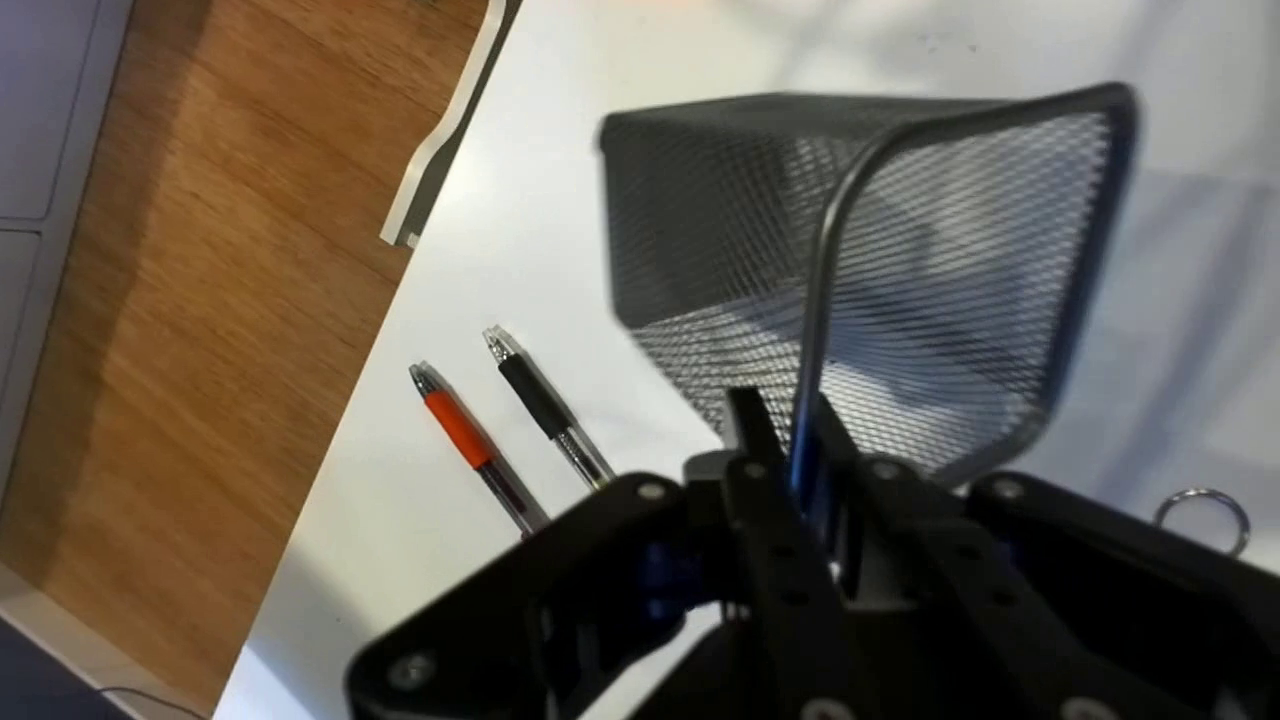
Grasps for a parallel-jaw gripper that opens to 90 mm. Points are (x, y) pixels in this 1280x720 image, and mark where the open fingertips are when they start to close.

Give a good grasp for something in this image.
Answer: [[516, 420], [570, 375]]

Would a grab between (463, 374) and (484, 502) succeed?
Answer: No

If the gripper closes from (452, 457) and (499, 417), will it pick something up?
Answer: Yes

